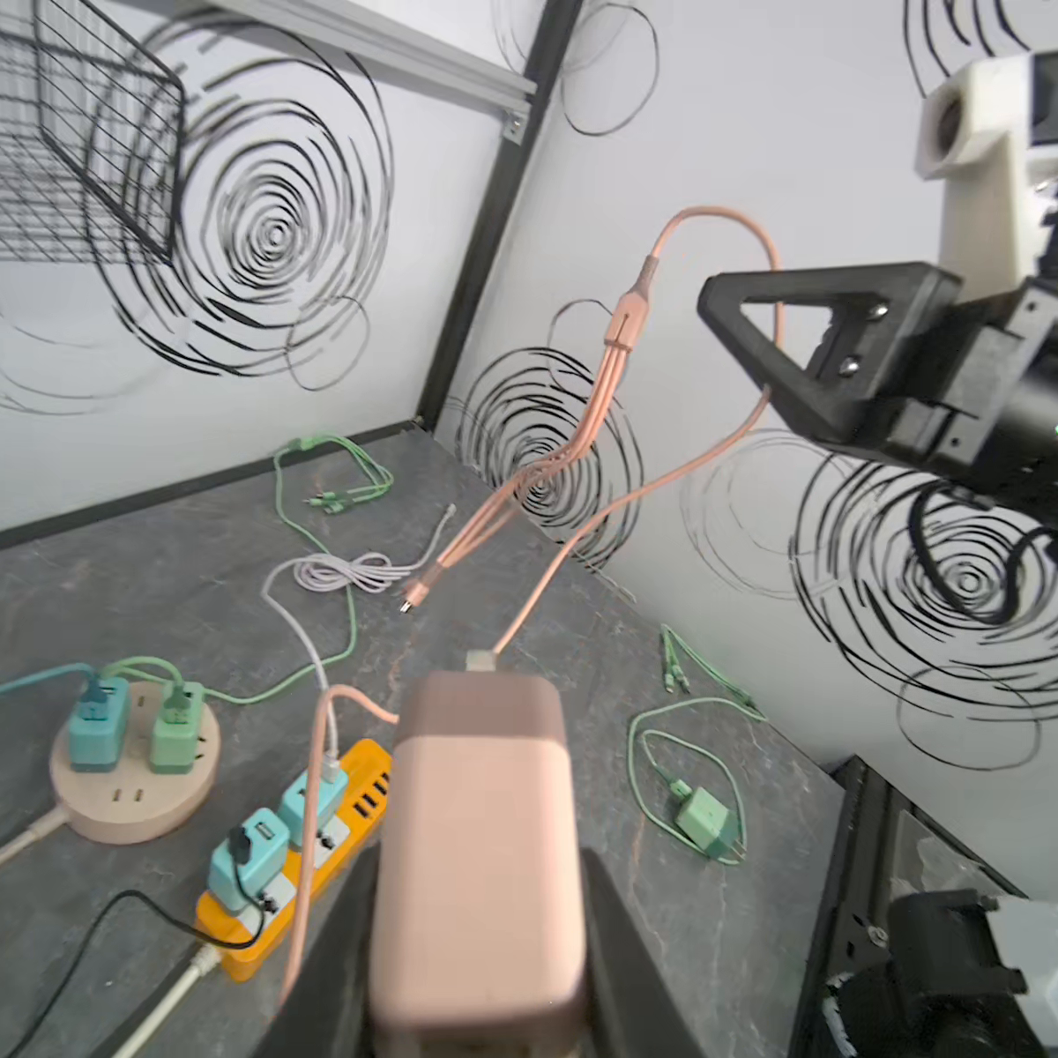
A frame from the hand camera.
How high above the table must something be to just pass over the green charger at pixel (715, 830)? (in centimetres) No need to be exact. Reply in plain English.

Its top is 3 centimetres up.

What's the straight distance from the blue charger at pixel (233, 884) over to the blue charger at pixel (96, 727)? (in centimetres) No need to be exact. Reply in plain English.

I get 12 centimetres.

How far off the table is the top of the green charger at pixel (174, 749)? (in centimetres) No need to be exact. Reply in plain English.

Its top is 9 centimetres up.

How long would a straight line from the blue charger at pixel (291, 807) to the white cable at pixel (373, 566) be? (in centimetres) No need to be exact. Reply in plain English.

About 31 centimetres.

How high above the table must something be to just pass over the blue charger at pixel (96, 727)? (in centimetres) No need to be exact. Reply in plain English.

Its top is 9 centimetres up.

